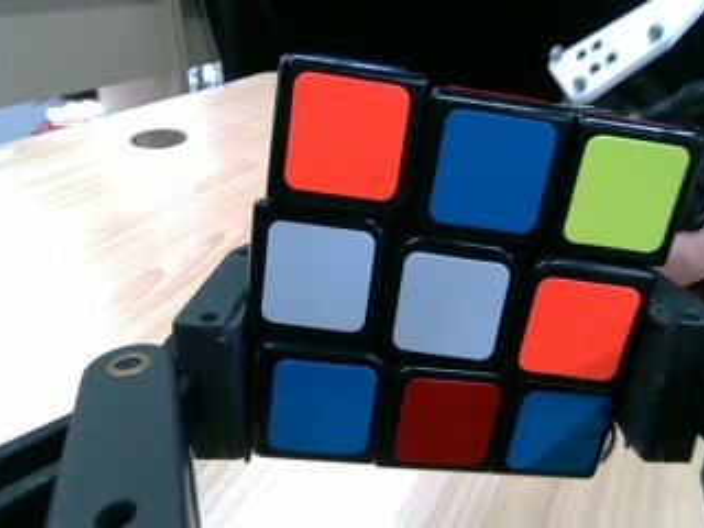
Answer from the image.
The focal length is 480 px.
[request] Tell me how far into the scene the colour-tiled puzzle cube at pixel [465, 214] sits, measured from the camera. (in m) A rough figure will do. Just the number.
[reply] 0.07
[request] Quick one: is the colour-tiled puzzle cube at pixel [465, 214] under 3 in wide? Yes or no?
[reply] Yes
